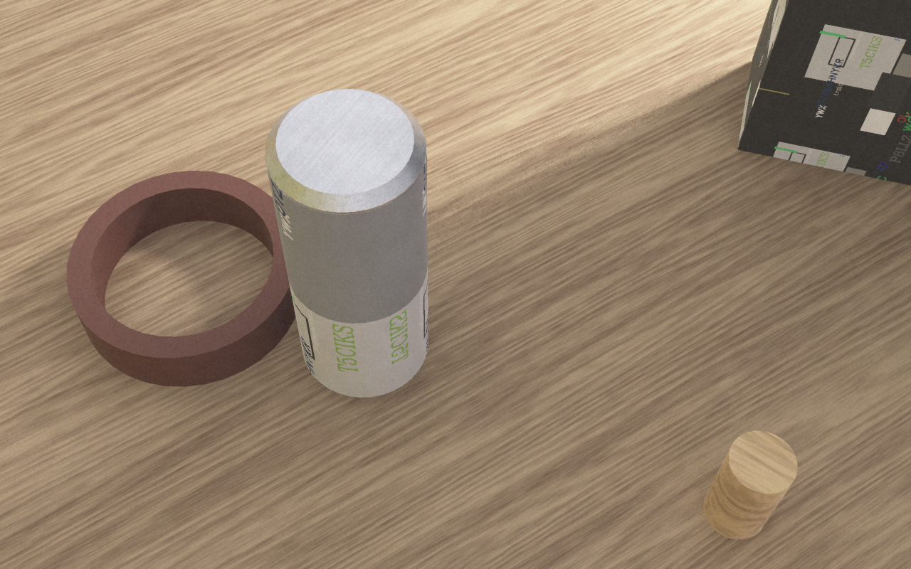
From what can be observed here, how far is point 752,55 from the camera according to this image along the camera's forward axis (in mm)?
576

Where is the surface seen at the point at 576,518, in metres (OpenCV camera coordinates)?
(0.047, 0.091, 0.436)

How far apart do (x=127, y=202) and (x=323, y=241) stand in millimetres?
156

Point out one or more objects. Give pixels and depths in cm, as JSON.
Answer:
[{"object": "can", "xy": [354, 236], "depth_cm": 36.4}]

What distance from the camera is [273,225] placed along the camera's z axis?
48.2 cm

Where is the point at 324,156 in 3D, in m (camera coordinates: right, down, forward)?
(-0.042, -0.041, 0.361)

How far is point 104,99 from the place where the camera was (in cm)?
55.2

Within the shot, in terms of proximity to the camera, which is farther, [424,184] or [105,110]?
[105,110]

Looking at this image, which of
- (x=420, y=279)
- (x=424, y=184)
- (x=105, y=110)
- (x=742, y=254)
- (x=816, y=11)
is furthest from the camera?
(x=105, y=110)

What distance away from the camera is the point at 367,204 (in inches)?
13.94

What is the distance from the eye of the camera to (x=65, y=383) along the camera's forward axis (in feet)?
1.524

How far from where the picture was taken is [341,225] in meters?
0.359

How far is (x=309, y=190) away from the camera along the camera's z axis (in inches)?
13.92

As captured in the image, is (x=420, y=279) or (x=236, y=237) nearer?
(x=420, y=279)

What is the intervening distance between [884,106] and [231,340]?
11.81 inches

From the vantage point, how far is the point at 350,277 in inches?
15.12

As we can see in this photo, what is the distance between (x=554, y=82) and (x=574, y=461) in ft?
0.680

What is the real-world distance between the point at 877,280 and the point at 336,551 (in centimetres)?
26.6
